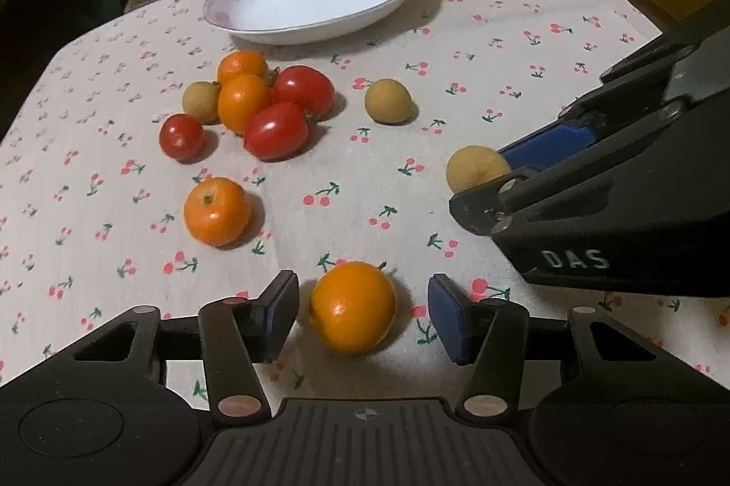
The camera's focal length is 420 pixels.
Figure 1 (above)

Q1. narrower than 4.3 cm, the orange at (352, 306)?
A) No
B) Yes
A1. B) Yes

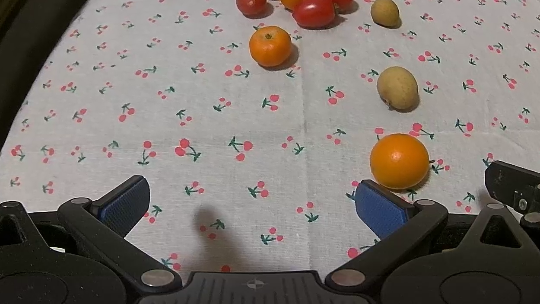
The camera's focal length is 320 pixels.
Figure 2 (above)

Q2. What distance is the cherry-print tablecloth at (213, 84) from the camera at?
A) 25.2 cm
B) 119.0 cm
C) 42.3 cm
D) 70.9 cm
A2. A) 25.2 cm

